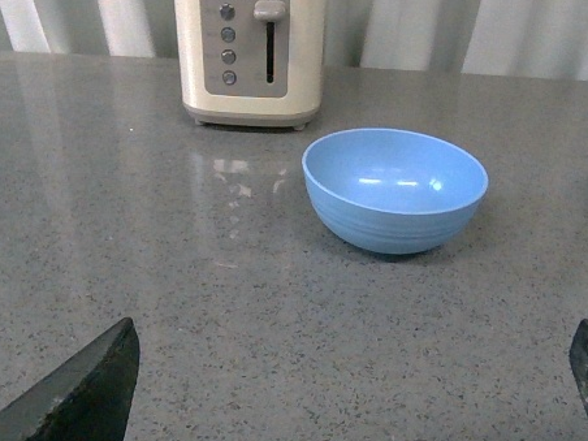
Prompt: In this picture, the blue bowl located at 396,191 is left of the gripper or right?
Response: right

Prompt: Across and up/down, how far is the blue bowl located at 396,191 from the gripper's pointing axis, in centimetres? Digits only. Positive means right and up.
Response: 7, -13

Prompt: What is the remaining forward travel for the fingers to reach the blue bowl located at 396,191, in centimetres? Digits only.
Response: 32

